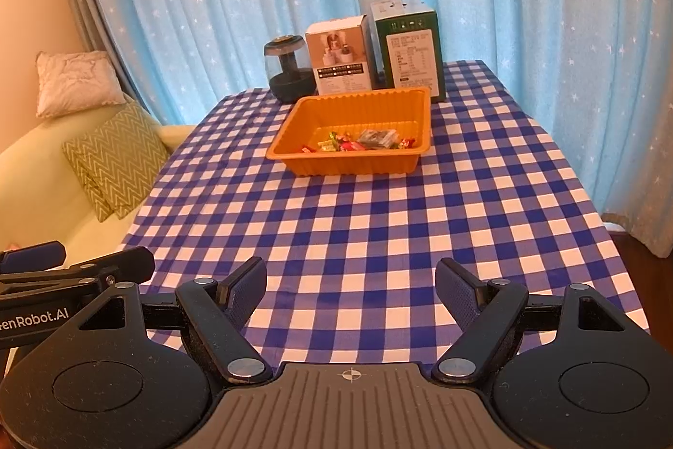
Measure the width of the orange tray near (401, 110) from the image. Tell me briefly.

My estimate is 27.5 cm.

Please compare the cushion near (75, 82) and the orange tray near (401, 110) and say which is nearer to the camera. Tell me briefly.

The orange tray, it seems.

